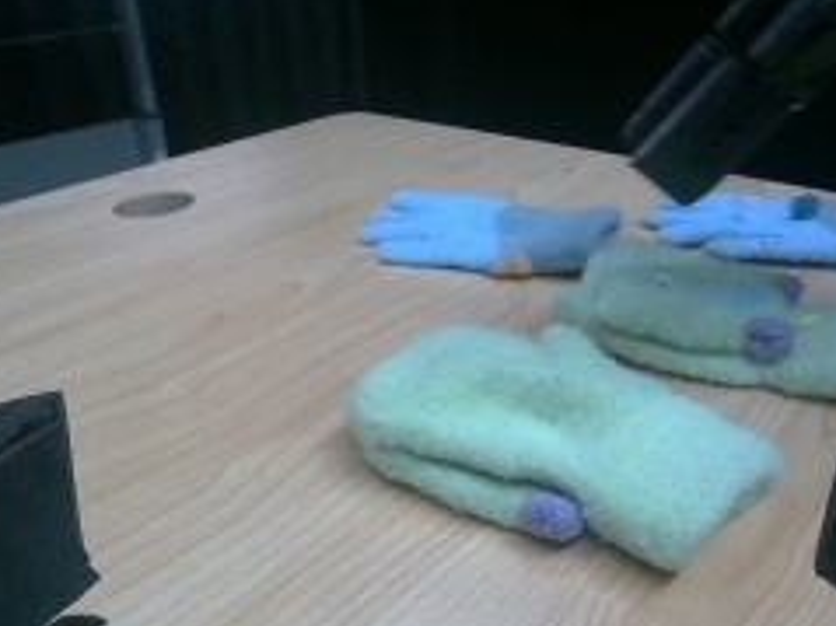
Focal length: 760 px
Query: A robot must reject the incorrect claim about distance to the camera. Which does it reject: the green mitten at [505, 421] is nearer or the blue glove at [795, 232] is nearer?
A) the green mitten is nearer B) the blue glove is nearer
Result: B
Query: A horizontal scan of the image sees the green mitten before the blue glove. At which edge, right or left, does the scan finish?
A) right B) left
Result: A
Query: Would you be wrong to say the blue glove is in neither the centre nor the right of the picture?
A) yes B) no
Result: A
